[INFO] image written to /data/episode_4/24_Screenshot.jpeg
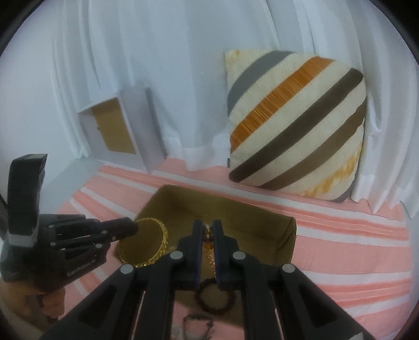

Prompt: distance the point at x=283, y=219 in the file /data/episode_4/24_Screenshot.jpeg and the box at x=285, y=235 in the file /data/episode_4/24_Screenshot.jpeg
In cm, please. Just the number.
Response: 4.2

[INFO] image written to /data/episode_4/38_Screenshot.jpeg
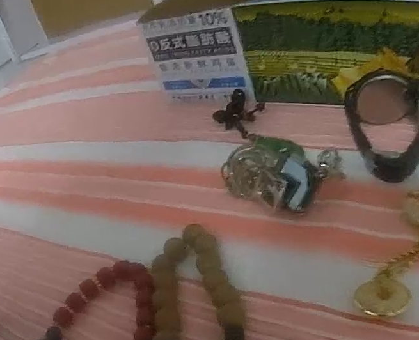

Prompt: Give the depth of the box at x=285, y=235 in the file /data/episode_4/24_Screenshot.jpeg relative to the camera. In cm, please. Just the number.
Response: 27.4

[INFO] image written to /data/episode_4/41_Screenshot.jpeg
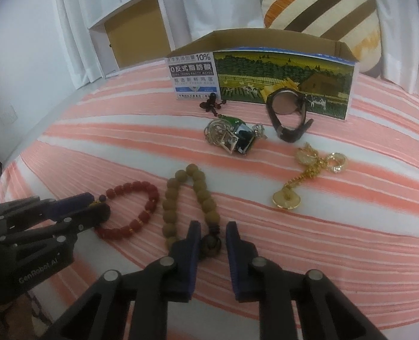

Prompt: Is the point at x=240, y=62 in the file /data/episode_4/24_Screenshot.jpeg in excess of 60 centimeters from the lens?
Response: No.

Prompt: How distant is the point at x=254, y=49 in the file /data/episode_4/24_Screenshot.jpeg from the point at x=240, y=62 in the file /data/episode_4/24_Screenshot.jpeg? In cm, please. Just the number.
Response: 6.0

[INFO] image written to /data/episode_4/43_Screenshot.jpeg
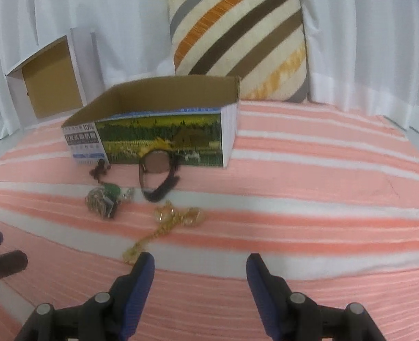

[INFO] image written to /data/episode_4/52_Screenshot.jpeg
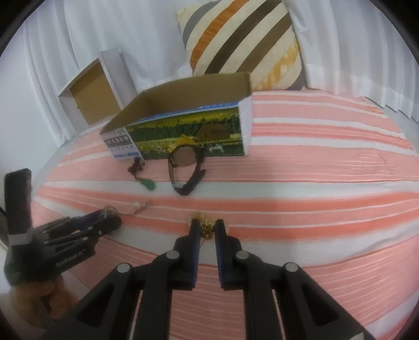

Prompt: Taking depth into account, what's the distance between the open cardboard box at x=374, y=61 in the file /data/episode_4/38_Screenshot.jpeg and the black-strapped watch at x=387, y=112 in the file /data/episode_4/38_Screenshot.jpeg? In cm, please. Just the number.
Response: 3.4

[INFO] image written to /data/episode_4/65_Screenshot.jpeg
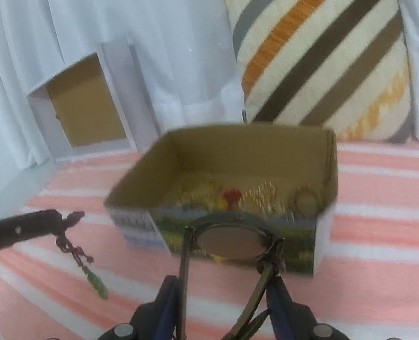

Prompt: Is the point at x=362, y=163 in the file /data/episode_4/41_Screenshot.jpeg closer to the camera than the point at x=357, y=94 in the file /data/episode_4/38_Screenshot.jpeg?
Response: Yes.

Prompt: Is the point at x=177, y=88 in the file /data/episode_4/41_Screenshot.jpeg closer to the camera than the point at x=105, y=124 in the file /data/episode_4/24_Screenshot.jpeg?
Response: Yes.

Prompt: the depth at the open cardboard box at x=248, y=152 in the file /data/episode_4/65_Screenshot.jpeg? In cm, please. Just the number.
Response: 42.2

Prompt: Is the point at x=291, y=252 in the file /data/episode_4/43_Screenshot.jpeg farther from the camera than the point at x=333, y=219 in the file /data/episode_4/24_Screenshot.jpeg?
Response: No.

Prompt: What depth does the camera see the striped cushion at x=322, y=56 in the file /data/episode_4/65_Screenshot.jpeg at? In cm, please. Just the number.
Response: 43.2

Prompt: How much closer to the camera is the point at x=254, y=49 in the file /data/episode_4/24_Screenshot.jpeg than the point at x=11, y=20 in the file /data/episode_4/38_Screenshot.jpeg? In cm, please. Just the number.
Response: 55.6

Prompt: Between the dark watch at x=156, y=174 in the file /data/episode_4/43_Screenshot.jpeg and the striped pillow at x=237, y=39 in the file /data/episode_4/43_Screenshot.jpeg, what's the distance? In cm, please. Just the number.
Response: 43.5

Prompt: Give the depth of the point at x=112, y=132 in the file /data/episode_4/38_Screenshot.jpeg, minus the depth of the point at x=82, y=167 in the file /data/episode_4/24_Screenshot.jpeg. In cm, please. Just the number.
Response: -39.6

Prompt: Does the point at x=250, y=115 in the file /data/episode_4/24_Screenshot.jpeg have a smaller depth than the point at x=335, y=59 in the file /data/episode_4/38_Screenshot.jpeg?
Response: No.

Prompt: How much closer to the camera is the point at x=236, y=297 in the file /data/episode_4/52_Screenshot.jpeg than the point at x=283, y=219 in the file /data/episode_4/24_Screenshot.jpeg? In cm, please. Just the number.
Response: 14.9

